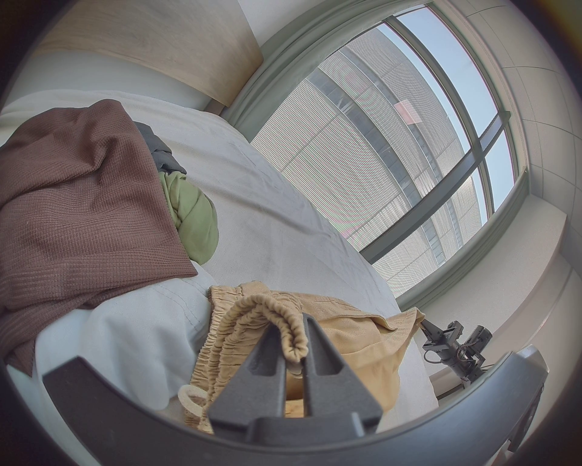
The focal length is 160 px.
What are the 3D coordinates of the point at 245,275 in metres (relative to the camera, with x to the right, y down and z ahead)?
(-0.066, 0.060, 0.216)

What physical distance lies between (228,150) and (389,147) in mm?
1142

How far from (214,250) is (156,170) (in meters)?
0.114

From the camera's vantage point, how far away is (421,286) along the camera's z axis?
4.255 ft

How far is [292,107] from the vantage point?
888mm

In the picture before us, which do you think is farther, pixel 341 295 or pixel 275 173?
pixel 275 173

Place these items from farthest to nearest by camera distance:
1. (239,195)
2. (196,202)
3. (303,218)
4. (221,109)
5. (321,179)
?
1. (321,179)
2. (221,109)
3. (303,218)
4. (239,195)
5. (196,202)

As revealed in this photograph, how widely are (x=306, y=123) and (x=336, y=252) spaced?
88.2 centimetres

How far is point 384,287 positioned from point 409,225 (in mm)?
575

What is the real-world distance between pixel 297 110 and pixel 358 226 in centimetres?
101.0

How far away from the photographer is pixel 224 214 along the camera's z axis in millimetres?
269

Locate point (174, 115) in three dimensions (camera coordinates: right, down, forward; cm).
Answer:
(-37.2, -37.8, 35.1)

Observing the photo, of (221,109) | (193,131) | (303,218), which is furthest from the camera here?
(221,109)

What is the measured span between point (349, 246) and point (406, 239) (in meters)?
0.677

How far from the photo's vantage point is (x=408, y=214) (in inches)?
46.81

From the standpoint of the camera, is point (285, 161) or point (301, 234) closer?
point (301, 234)

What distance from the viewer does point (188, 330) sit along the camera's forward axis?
90 mm

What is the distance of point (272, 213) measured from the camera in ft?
1.355

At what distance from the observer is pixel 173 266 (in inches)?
4.40

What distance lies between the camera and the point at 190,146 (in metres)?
0.317

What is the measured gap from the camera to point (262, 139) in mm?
982

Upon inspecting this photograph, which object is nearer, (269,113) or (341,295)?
(341,295)

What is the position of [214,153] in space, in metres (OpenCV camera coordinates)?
(-0.219, -0.227, 0.391)
